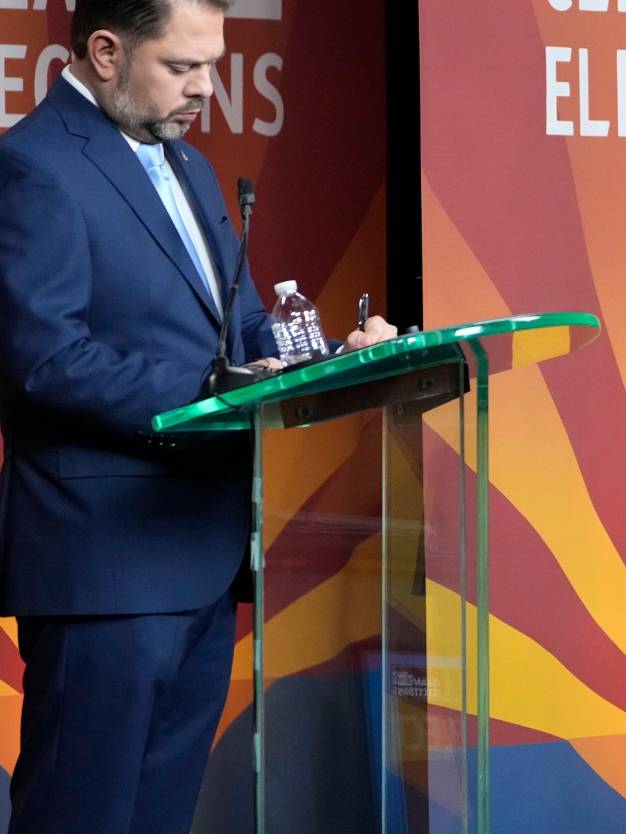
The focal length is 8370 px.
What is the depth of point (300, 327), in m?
10.224
